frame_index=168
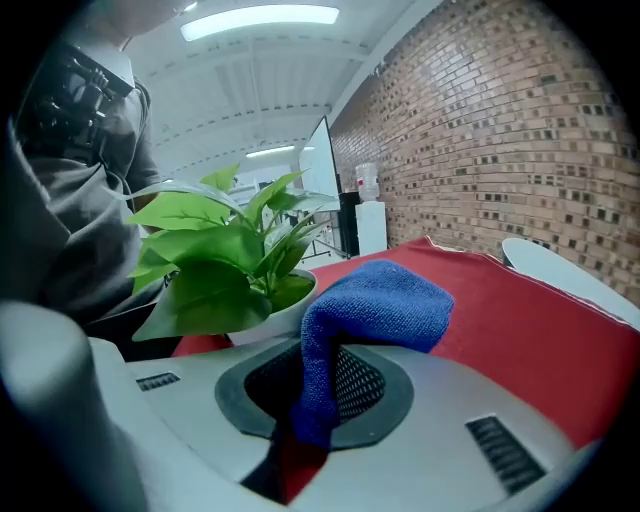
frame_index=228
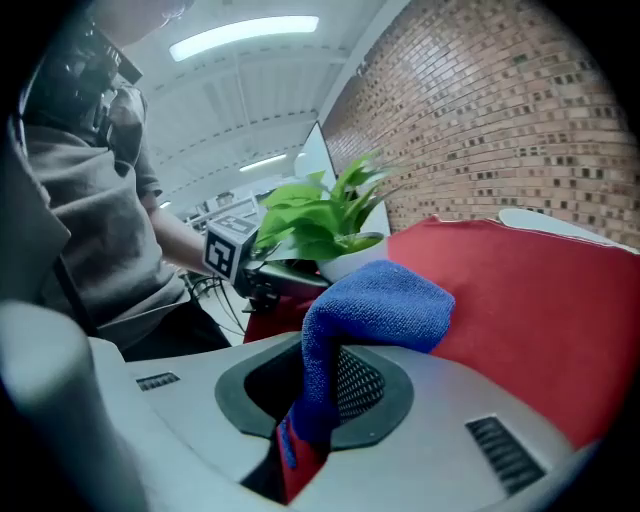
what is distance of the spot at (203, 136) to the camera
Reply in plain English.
I'd estimate 218 centimetres.
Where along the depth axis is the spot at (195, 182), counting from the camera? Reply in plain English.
379 centimetres from the camera.
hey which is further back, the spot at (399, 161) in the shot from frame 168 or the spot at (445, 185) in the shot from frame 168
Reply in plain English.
It would be the spot at (399, 161) in the shot from frame 168.
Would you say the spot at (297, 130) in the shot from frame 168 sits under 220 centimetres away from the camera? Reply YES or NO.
NO.
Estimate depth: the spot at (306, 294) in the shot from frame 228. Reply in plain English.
Depth: 20 centimetres.
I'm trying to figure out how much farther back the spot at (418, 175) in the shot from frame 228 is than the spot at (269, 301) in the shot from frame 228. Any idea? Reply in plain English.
107 centimetres, approximately.
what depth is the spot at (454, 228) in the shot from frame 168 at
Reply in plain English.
The depth is 105 centimetres.
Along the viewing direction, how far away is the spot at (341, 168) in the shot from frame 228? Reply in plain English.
Somewhere near 273 centimetres.
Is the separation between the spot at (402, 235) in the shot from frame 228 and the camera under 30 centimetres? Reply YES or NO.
NO.
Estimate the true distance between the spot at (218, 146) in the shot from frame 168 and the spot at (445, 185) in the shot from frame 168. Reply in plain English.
Roughly 503 centimetres.
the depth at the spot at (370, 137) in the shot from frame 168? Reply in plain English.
175 centimetres.
